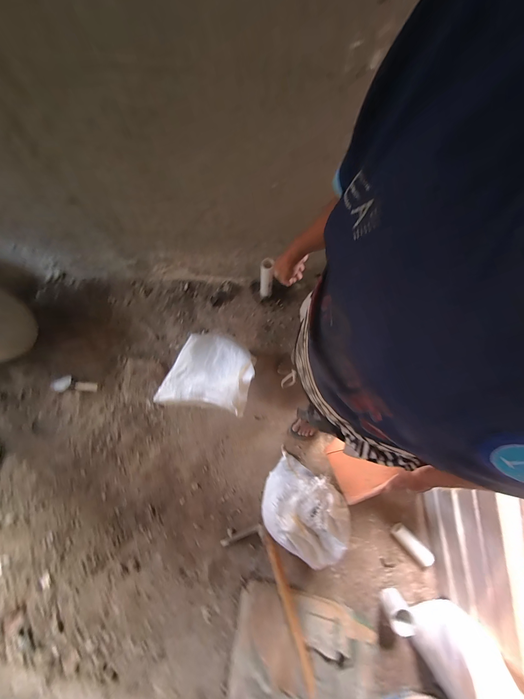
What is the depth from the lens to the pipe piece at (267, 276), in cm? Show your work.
Edge pixels: (266, 258), (265, 299)
Real size across the line of sight ≈ 22.2 cm
Size in the image = √((266 − 265)² + (299 − 258)²) = 41 px
Focal length ≈ 260 px
Depth = focal length × real size / size in the image = 260 × 22.2 / 41 = 140.8 cm
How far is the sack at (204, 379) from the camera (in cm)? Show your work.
Edge pixels: (158, 388), (246, 401)
Real size across the line of sight ≈ 38.0 cm
Size in the image = √((246 − 158)² + (401 − 388)²) = 89 px
Depth = focal length × real size / size in the image = 260 × 38.0 / 89 = 111.0 cm
